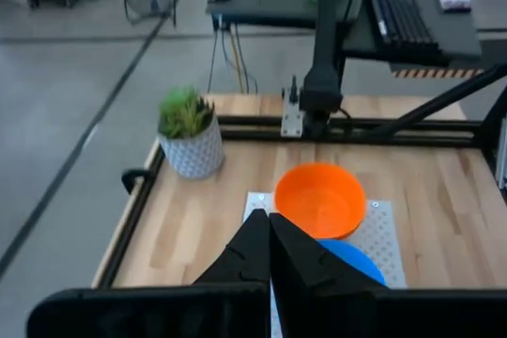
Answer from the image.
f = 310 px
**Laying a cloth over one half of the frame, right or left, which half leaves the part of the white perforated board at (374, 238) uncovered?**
Left.

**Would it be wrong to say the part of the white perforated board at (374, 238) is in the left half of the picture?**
Yes.

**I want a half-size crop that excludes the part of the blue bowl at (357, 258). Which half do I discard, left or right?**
Right.

